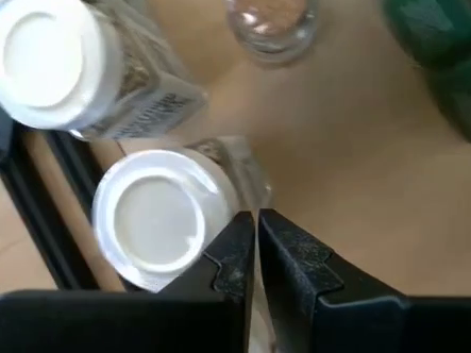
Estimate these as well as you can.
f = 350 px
For a student exercise: find the displacement, in the gripper frame, from the fingertips to the spice jar at (272, 0). Measure in mm.

Move 11 millimeters right, 70 millimeters up and 56 millimeters forward.

